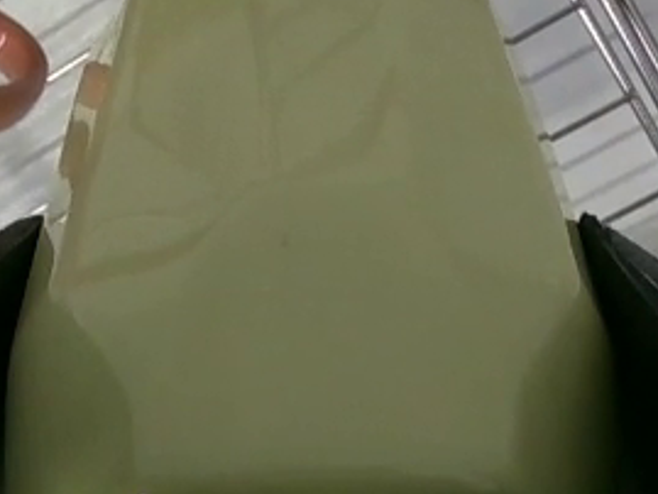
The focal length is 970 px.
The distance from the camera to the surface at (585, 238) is 14.3 cm.
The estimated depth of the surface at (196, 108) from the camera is 12.6 cm.
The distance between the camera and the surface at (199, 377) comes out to 10.0 cm.
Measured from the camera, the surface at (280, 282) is 10.6 cm away.
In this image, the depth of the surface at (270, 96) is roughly 12.5 cm.
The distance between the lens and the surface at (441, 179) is 11.6 cm.
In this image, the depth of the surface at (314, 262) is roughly 10.7 cm.
